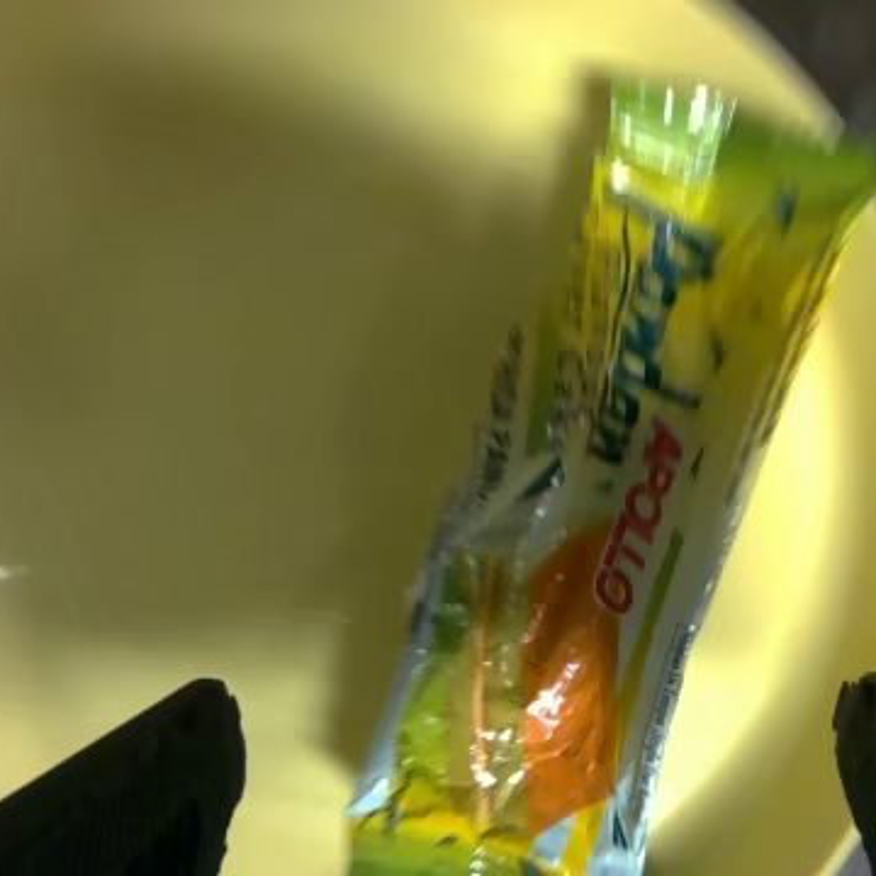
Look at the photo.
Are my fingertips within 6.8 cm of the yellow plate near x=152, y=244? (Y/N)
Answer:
N.
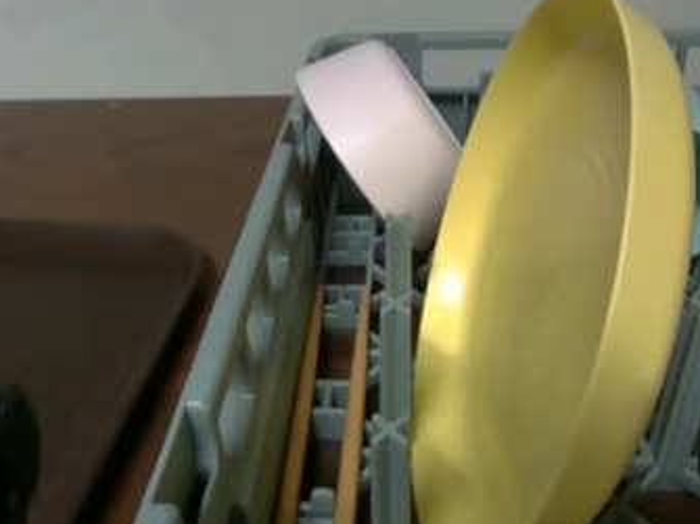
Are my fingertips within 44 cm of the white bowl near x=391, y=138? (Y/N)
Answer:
Y.
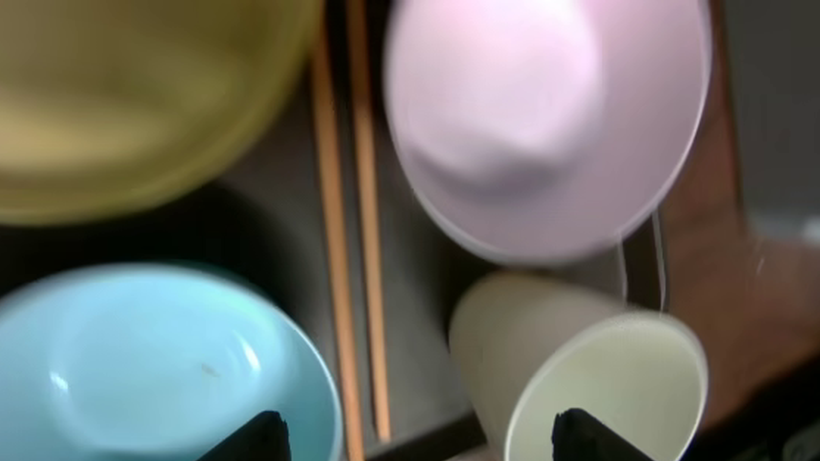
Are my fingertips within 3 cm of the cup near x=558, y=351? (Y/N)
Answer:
N.
